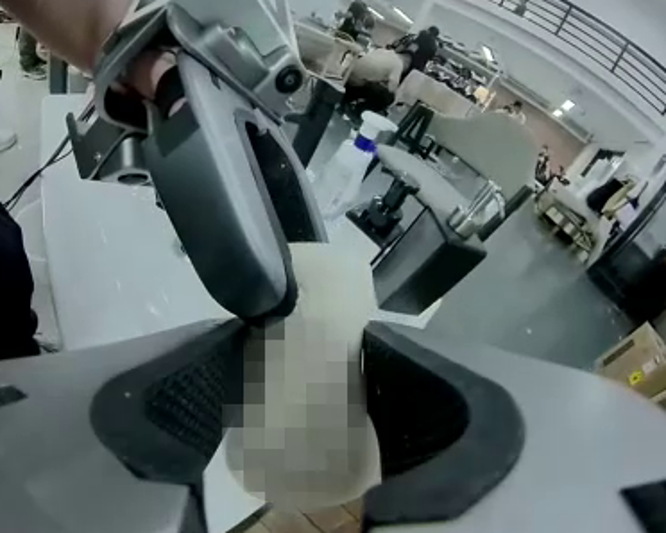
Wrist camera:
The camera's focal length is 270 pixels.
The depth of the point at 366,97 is 88.7 inches.
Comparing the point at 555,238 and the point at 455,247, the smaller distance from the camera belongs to the point at 455,247.
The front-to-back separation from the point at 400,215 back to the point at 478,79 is 152.8 inches.
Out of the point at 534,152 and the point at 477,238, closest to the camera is the point at 477,238.
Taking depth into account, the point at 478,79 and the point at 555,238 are 133.8 inches apart.
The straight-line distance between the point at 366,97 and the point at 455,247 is 99.7 inches.
